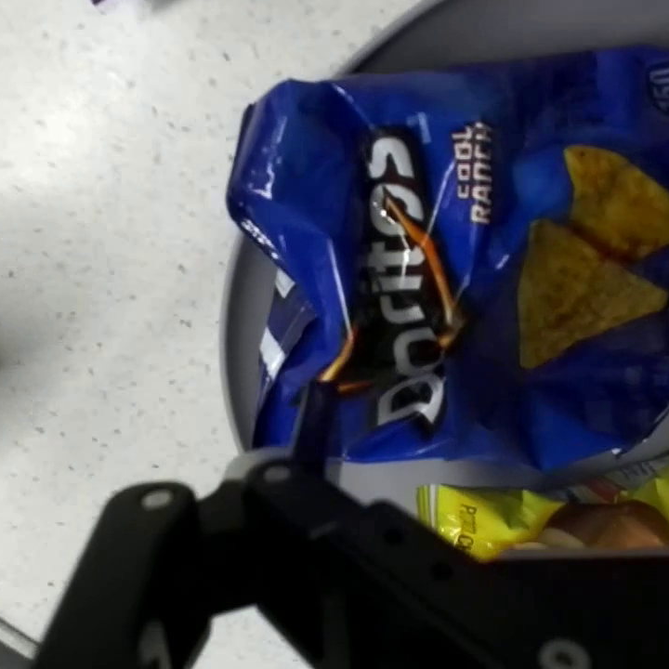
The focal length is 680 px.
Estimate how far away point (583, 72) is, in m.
0.172
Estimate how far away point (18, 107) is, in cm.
21.0
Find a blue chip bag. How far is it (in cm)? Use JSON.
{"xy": [465, 201], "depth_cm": 16.1}
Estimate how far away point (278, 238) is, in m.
0.172
